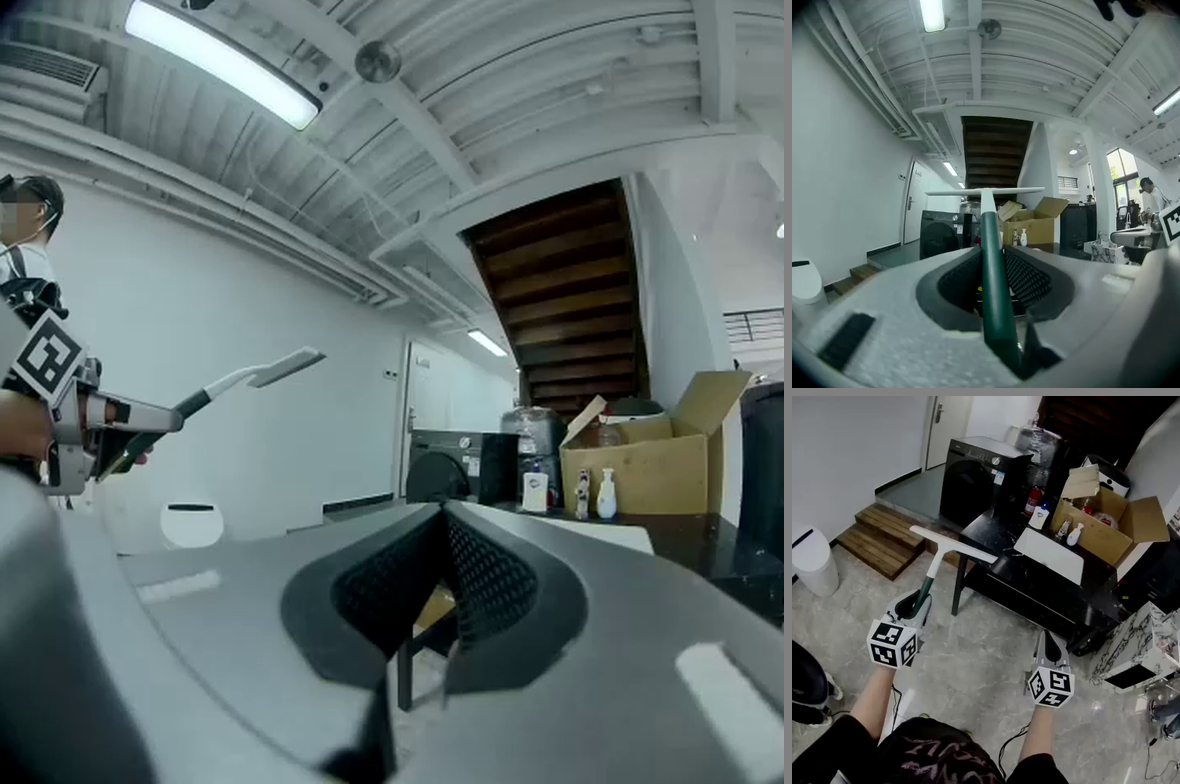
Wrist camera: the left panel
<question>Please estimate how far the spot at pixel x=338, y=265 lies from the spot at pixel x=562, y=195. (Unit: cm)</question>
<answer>191.4 centimeters</answer>
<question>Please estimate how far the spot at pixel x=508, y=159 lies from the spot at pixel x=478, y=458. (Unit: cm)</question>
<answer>189.9 centimeters</answer>
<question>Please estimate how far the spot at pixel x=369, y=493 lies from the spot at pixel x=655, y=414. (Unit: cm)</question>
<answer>264.6 centimeters</answer>
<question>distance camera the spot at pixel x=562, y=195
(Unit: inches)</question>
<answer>49.0 inches</answer>
